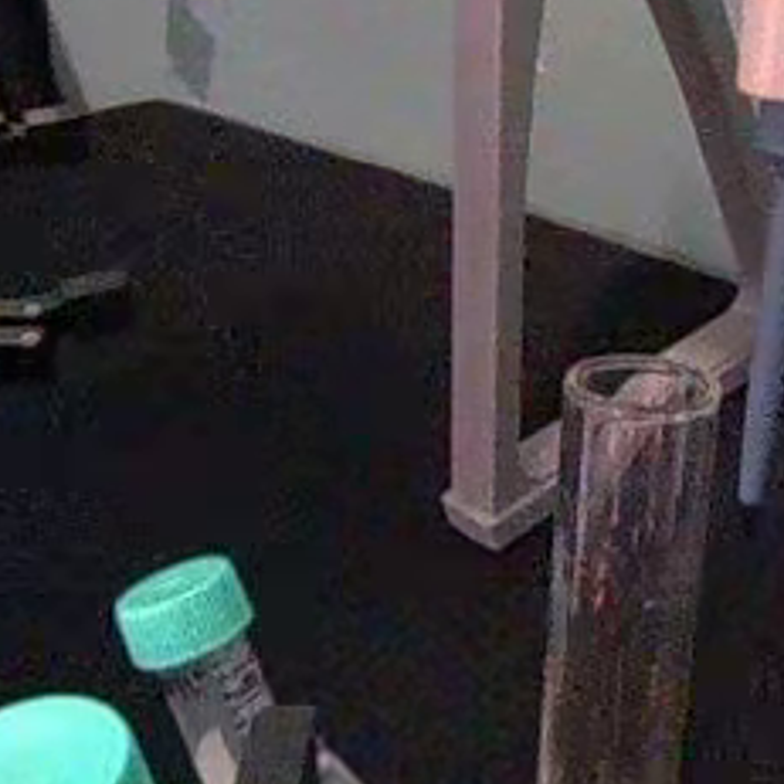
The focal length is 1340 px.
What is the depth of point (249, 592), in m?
0.43
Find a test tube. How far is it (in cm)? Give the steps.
Pixel: (619, 704)
Endpoints: (543, 684), (685, 694)
Span in the image = √((685 − 543)² + (694 − 684)²) = 142 px
Physical span ≈ 1.8 cm
Depth = focal length × physical span / span in the image = 1340 × 1.8 / 142 = 17.0 cm
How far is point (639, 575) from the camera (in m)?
0.16
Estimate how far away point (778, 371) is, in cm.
30.5
